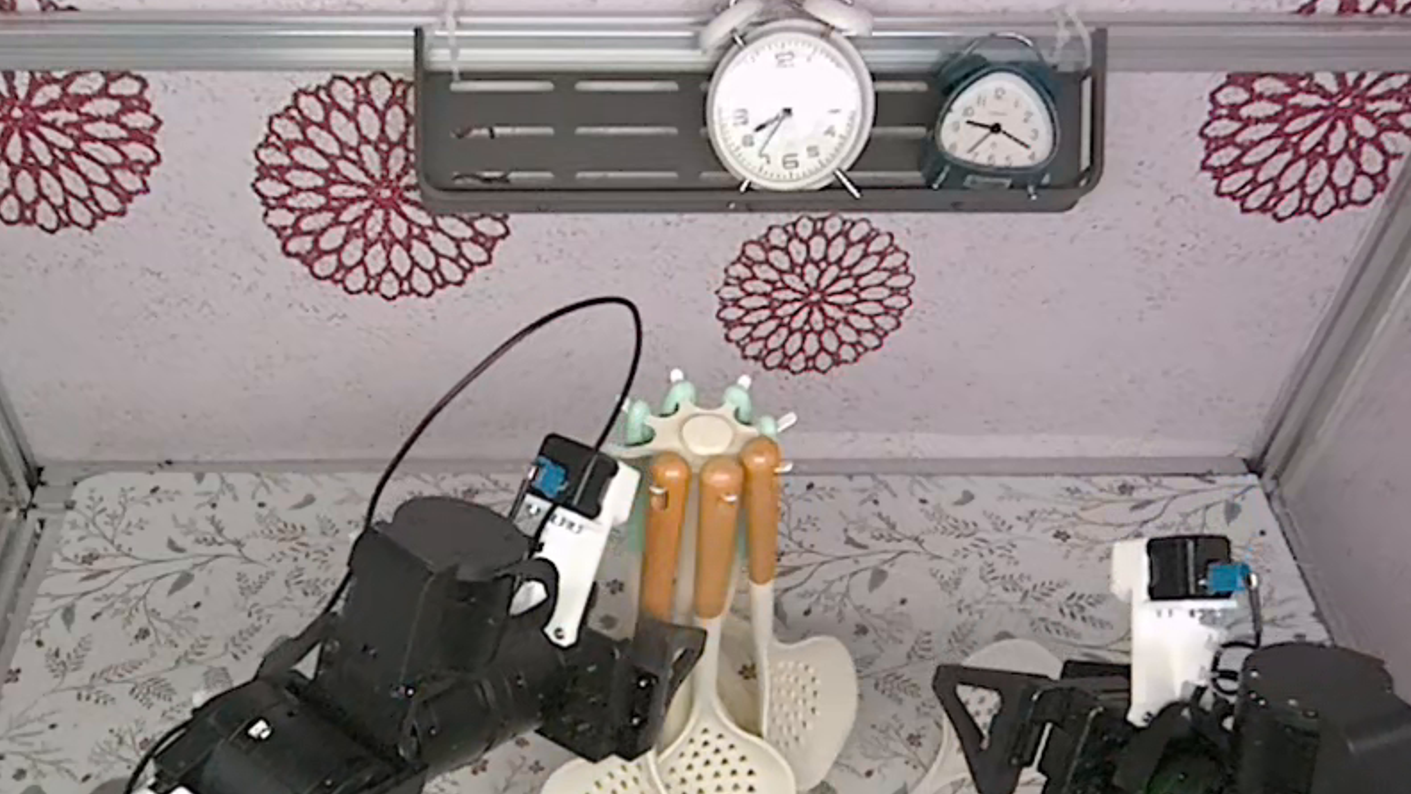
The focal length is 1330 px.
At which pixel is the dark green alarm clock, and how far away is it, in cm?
(999, 124), 91.5 cm
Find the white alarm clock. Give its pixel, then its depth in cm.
(792, 95), 88.9 cm
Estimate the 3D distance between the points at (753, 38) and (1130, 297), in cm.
45.3
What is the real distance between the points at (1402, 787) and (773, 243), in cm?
71.2
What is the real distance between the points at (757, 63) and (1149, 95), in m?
0.33
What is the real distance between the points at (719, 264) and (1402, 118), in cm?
53.1
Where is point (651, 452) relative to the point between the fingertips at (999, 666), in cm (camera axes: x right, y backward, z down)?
-19.5, 4.8, -11.3
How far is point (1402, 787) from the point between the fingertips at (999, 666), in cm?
23.1
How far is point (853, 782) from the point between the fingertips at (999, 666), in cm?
31.5
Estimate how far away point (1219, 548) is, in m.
0.63
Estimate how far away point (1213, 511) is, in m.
1.21
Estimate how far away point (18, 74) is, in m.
0.98
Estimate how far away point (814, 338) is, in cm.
118.5
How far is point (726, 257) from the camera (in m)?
1.11
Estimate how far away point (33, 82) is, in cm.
98.3
